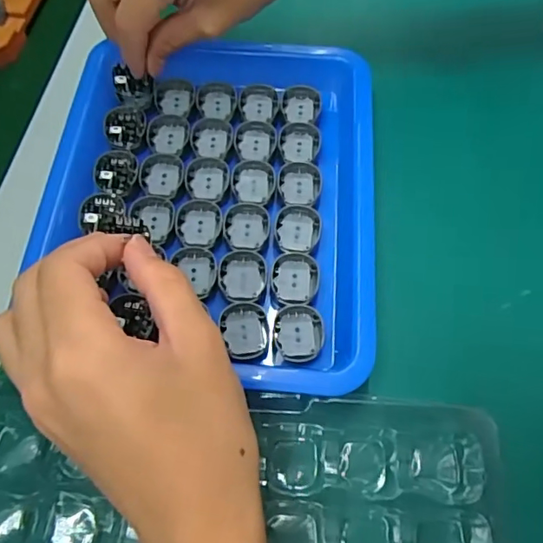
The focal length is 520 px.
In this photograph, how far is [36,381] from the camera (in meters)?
0.166

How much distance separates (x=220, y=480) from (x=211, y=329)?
5.2 cm

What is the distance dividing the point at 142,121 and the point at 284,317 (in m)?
0.151

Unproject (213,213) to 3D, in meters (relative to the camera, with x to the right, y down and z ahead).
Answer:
(-0.032, -0.032, 0.288)

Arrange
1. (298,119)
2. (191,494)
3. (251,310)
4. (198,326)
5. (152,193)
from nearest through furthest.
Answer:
(191,494) → (198,326) → (251,310) → (152,193) → (298,119)

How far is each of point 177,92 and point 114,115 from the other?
42 mm

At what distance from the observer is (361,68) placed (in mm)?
321

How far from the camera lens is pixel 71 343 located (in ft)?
0.523

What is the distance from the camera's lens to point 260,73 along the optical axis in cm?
32.8

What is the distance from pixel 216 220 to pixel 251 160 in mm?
46

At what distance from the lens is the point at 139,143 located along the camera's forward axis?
0.307 m

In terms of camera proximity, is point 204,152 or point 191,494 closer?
point 191,494

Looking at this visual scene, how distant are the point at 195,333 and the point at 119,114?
18.6 cm

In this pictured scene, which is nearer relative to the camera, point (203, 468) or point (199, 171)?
point (203, 468)

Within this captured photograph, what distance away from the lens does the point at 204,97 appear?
1.061ft

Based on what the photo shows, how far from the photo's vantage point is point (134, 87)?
31.7 centimetres

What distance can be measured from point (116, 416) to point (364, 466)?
137mm

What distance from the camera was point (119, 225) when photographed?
283mm

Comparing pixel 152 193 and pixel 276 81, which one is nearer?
pixel 152 193

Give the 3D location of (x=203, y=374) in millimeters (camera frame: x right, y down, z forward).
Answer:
(-23, 35, 177)

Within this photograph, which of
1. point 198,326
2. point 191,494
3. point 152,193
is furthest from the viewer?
point 152,193

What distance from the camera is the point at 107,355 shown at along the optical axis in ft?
0.528

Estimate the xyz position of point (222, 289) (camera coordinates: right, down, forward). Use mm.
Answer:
(-26, 9, 269)
